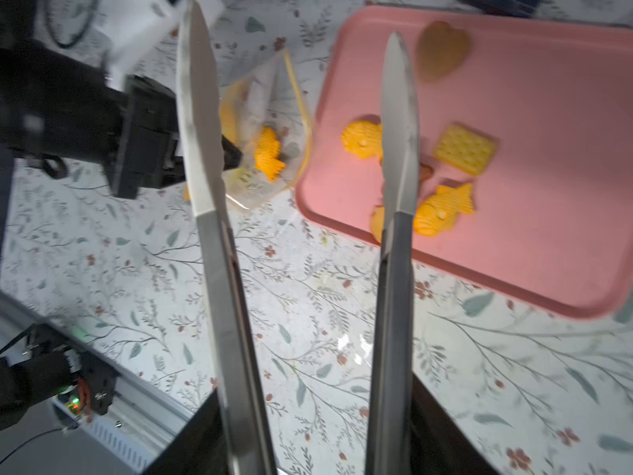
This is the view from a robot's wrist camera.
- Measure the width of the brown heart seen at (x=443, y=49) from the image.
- 4.6 centimetres
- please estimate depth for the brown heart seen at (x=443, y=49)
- 25.5 centimetres
